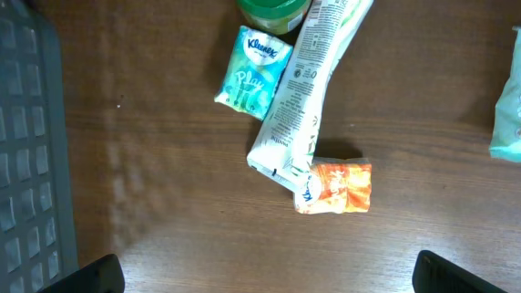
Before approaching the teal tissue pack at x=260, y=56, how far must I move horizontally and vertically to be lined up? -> left 0.008 metres / up 0.043 metres
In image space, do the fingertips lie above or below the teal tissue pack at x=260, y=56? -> below
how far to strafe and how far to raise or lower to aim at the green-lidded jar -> right 0.005 metres / up 0.076 metres
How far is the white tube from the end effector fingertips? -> about 0.190 metres
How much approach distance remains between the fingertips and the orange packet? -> about 0.180 metres
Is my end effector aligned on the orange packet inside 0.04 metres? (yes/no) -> no
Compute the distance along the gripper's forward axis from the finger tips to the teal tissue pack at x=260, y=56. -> about 0.212 metres
